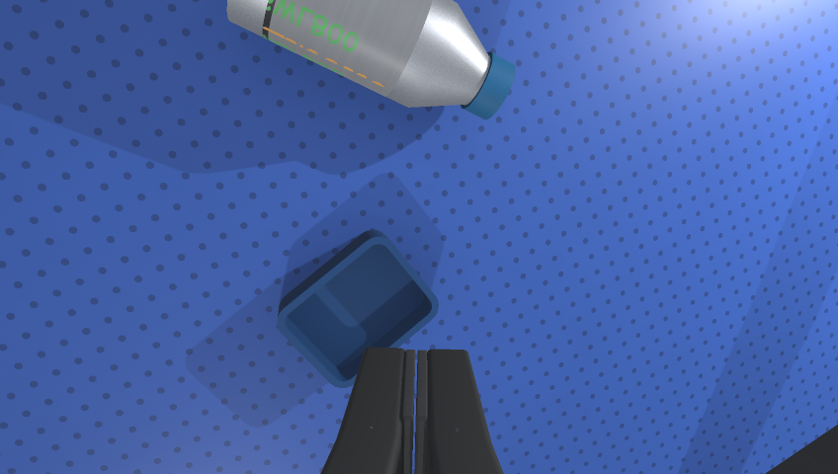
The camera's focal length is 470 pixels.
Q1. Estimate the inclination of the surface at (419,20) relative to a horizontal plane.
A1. about 9 degrees

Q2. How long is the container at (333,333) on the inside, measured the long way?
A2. about 7 cm

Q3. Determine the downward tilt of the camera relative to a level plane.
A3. about 72 degrees

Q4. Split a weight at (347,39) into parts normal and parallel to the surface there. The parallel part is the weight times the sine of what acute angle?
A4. about 35 degrees

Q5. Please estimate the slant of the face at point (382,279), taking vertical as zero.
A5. about 90 degrees

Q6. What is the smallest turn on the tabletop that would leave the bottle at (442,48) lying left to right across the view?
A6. about 24 degrees

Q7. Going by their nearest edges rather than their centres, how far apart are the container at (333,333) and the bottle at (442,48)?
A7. about 7 cm

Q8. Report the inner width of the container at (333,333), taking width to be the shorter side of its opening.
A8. about 5 cm

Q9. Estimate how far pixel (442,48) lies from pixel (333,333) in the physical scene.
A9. about 16 cm

